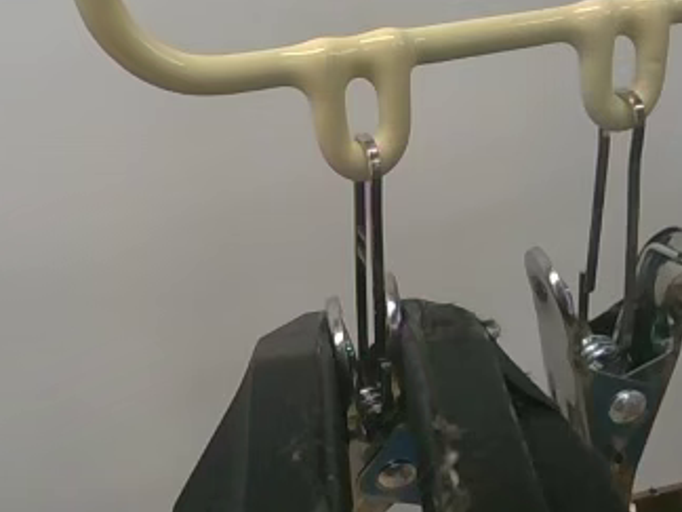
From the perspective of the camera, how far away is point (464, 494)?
0.07m

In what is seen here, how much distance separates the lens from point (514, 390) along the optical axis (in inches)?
3.20

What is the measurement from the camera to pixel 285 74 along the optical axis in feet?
0.38

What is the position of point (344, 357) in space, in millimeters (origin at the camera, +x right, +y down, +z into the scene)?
(0, 12, 96)

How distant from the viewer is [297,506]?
0.07 meters

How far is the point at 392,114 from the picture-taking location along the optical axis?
12.5 centimetres

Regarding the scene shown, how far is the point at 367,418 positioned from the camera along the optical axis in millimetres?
105

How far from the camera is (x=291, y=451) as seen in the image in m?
0.07

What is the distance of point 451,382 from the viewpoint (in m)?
0.08

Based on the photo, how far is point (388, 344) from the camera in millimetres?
99

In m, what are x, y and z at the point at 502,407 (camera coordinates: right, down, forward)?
(0.015, 0.014, 0.077)
